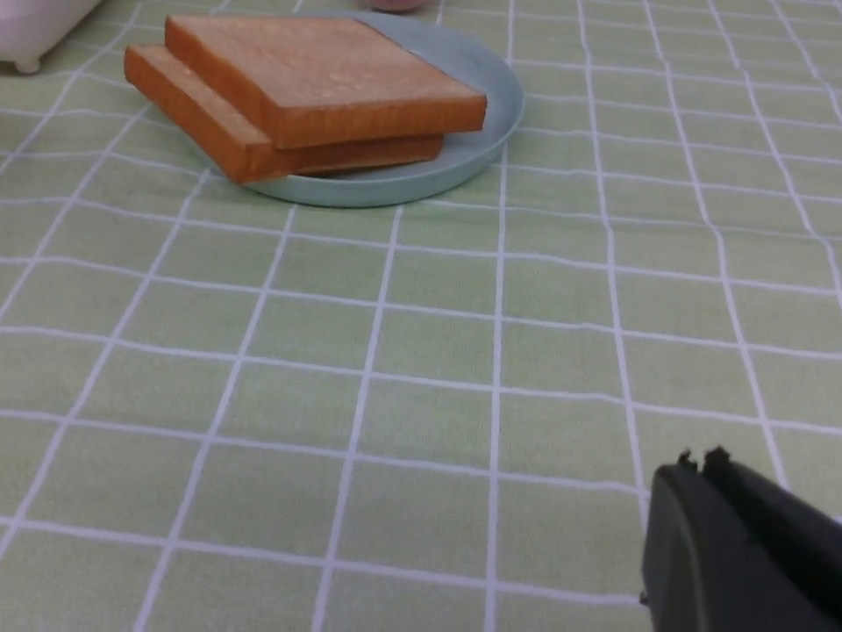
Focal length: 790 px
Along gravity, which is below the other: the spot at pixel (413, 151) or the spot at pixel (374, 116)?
the spot at pixel (413, 151)

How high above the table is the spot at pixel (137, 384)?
around 0.0 centimetres

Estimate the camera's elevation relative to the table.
around 21.4 centimetres

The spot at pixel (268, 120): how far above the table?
around 4.6 centimetres

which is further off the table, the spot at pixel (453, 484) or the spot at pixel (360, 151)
the spot at pixel (360, 151)

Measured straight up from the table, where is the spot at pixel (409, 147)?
around 1.9 centimetres

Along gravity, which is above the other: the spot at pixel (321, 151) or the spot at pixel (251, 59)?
the spot at pixel (251, 59)

